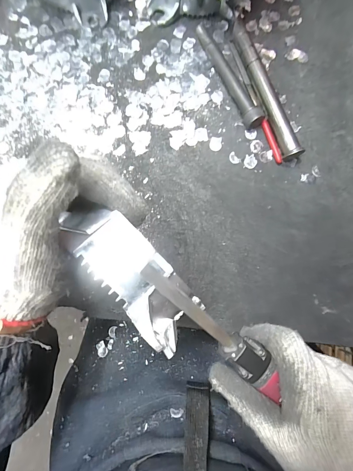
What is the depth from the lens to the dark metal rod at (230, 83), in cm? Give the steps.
Edges: (197, 25), (258, 126)
Real size across the line of sight ≈ 14.6 cm
Size in the image = √((258 - 197)² + (126 - 25)²) = 118 px
Focal length ≈ 270 px
Depth = focal length · real size / size in the image = 270 · 14.6 / 118 = 33.4 cm
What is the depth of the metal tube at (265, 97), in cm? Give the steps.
Edges: (233, 24), (295, 157)
Real size across the line of sight ≈ 18.1 cm
Size in the image = √((295 - 233)² + (157 - 24)²) = 147 px
Depth = focal length · real size / size in the image = 270 · 18.1 / 147 = 33.2 cm
